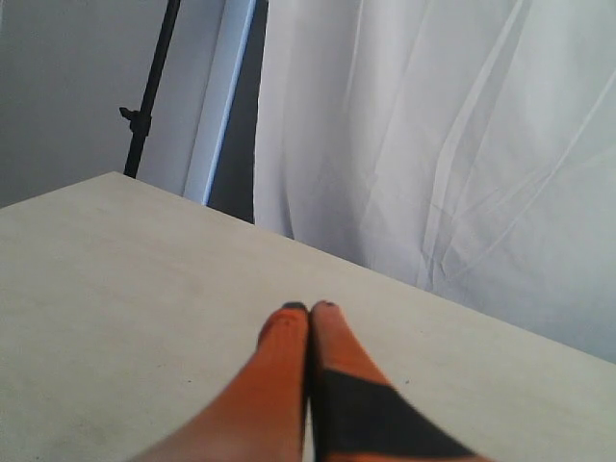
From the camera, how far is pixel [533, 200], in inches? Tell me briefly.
Maybe 30.1 inches.

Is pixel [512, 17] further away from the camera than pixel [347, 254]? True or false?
False.

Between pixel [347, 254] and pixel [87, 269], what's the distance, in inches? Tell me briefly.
Roughly 18.5 inches in a straight line.

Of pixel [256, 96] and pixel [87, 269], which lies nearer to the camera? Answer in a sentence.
Pretty sure it's pixel [87, 269].

